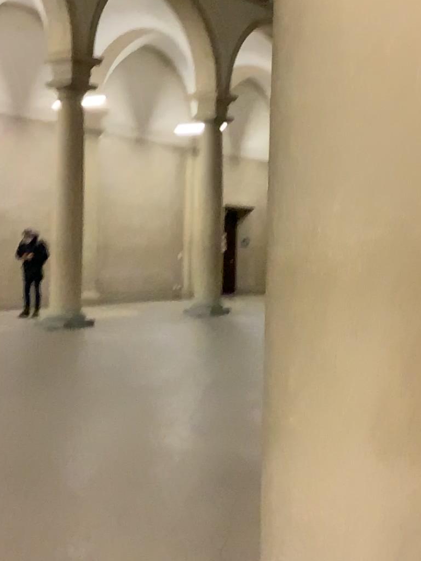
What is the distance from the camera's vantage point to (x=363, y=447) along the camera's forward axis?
2496 mm

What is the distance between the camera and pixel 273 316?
103 inches

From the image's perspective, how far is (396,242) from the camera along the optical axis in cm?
249

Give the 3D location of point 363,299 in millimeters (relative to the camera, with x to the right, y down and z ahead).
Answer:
(435, 54, 2478)

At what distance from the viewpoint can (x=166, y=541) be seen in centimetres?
423

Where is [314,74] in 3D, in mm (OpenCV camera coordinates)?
(301, -597, 2499)

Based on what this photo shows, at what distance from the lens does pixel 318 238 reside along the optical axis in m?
2.49

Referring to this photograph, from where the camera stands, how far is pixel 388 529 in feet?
8.29

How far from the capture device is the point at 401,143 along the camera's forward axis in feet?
8.14

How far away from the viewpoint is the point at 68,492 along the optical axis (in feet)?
16.0

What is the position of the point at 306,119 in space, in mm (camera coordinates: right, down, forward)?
(278, -469, 2518)

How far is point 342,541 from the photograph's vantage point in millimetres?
2520
